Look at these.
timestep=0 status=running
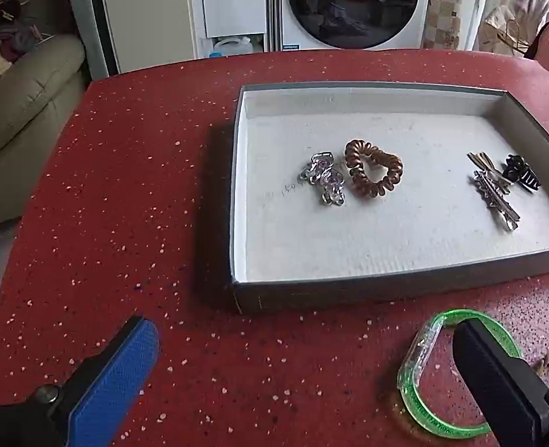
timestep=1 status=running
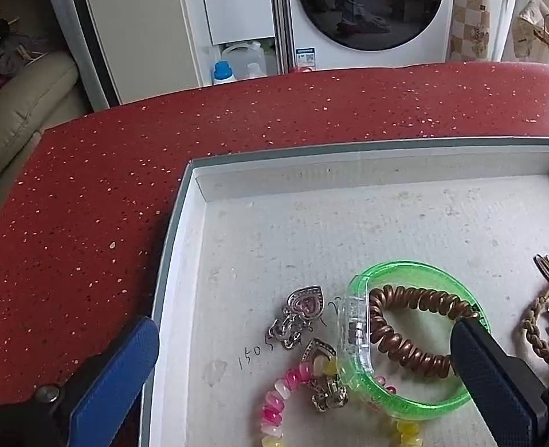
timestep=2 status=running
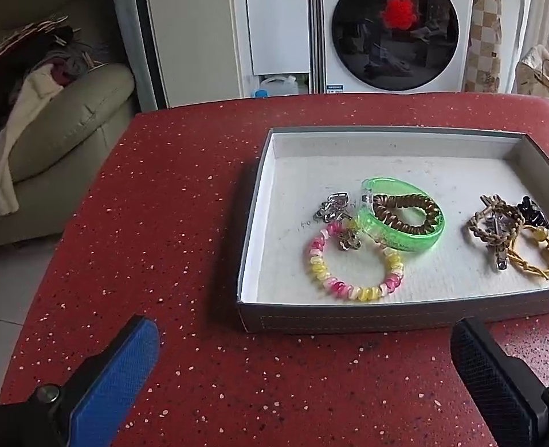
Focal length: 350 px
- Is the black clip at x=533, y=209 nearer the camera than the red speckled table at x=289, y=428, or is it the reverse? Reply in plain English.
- Closer: the red speckled table
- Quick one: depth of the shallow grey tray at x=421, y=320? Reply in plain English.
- Somewhere near 0.195 m.
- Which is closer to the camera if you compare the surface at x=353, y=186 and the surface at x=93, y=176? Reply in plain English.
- The surface at x=353, y=186 is the nearer one.
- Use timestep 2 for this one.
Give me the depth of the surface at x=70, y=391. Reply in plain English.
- I'd estimate 0.068 m.
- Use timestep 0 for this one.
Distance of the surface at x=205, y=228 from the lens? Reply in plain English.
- Roughly 0.245 m.
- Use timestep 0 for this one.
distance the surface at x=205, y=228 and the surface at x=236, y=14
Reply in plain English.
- Looks like 1.192 m.
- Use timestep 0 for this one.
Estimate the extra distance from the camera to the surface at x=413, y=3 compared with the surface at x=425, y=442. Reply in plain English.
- It's 0.936 m deeper.
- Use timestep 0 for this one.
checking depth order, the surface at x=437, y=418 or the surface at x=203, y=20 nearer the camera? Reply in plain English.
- I'd say the surface at x=437, y=418.
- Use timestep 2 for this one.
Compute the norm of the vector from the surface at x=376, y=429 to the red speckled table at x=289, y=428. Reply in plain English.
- My estimate is 0.048 m.
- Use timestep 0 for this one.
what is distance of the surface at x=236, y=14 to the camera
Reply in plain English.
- It's roughly 1.144 m from the lens.
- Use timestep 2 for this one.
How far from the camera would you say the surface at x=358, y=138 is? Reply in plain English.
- Maybe 0.344 m.
